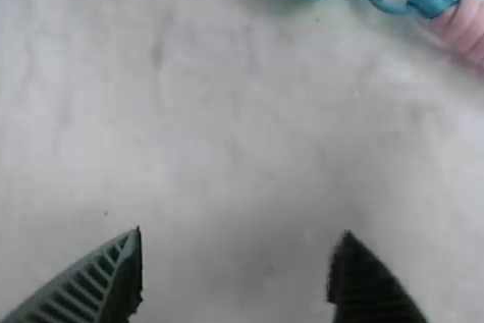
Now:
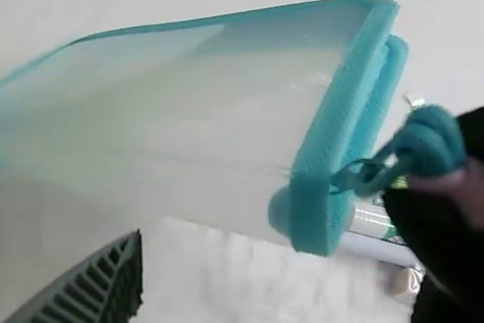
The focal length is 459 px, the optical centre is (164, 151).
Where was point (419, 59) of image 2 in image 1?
out of view
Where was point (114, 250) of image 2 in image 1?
on the gripper
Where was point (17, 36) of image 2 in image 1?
out of view
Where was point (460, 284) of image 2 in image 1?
on the gripper
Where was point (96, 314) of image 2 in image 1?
on the gripper
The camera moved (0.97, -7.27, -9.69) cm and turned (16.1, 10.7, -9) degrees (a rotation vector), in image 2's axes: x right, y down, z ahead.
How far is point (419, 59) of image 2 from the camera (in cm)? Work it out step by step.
In image 1: out of view, so can't triangulate
Depth ≈ 32.4 cm
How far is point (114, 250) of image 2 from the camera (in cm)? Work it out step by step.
In image 1: it moves with the camera, so can't triangulate
Depth ≈ 12.4 cm
